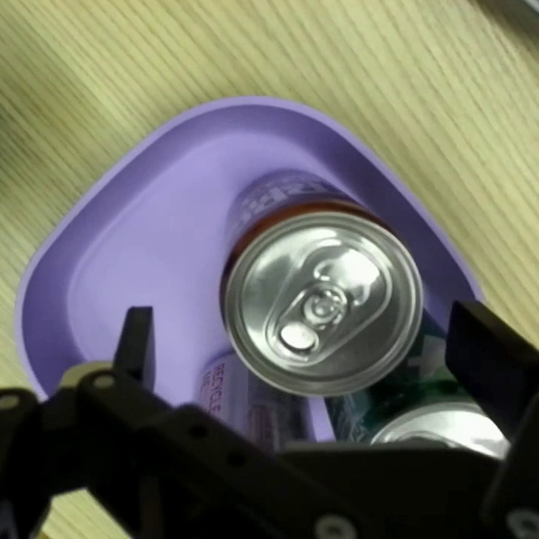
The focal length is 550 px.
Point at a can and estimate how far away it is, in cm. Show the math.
Pixel: (322, 289)
Edges: (223, 274), (422, 297)
Span in the image = √((422 − 223)² + (297 − 274)²) = 200 px
Real span ≈ 5.4 cm
Depth = focal length × real span / span in the image = 550 × 5.4 / 200 = 14.8 cm
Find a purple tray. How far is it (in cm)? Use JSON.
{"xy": [132, 251], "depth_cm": 26.1}
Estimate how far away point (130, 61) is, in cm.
23.9
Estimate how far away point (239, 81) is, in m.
0.238
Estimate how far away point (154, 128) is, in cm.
24.6
